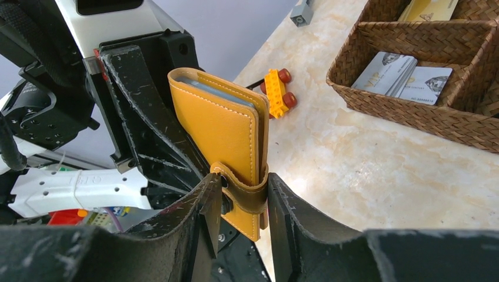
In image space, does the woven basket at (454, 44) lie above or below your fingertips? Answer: In the 2D image, the woven basket at (454, 44) is above the fingertips.
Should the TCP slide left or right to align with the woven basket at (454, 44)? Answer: Pretty sure it's right.
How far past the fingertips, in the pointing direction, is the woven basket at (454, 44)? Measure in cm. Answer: Roughly 18.6 centimeters.
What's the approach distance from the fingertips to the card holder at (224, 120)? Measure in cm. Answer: 1.3 centimeters along the approach axis.
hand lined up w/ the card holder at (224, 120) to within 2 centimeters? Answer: no
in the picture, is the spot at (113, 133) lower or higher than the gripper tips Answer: The spot at (113, 133) is higher in the picture.
